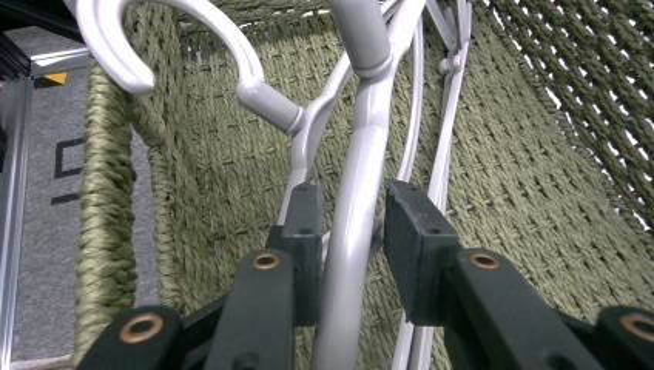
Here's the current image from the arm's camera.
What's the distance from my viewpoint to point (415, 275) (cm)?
7.7 cm
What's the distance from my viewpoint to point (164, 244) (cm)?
12.2 cm
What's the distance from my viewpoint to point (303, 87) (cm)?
23.8 cm
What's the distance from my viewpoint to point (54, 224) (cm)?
85.7 cm
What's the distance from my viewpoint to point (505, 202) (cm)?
20.6 cm
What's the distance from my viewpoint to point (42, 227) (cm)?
85.4 cm
